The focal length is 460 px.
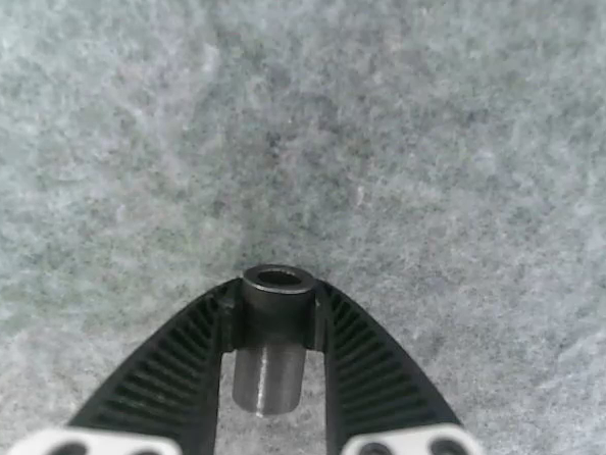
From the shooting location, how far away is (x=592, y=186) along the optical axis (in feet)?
0.389

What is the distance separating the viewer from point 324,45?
4.28 inches

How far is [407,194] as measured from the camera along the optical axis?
0.393 feet

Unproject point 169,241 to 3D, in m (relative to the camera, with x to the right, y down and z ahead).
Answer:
(-0.036, 0.004, 0.124)

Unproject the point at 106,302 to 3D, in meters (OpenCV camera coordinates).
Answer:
(-0.055, 0.021, 0.130)

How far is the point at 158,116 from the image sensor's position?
0.376ft

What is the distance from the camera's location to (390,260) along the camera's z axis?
12.6cm

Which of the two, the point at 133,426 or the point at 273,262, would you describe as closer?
the point at 133,426

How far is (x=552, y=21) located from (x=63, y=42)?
11.6cm

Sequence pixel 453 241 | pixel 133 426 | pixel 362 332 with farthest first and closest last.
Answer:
pixel 453 241, pixel 362 332, pixel 133 426

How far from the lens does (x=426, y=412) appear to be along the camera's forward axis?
0.272 ft

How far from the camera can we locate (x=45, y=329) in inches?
5.23

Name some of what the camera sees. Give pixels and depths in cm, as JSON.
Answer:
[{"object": "dark sleeve", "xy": [271, 333], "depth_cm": 11.2}]

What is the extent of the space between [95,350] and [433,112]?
11.4 centimetres

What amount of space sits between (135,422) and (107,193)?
63mm

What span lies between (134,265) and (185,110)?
0.045 meters

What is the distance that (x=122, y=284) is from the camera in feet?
0.420

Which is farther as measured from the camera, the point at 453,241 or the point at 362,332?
the point at 453,241
